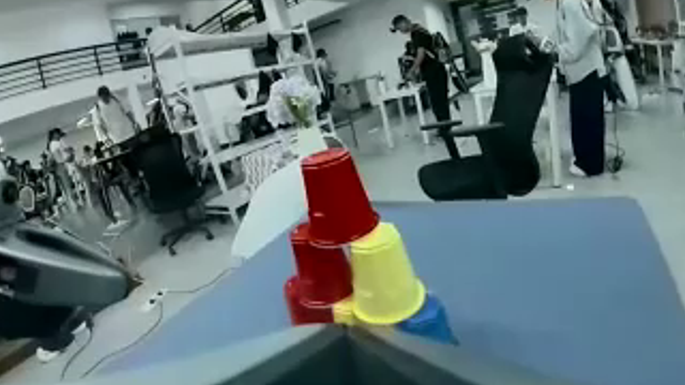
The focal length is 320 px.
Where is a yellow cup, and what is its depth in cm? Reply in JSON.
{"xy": [390, 294], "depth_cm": 27.9}
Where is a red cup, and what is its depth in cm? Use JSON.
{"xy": [341, 212], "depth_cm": 28.6}
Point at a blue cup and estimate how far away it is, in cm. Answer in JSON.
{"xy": [427, 324], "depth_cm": 27.3}
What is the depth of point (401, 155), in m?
3.977
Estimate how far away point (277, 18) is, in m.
4.301
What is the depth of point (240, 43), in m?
3.384
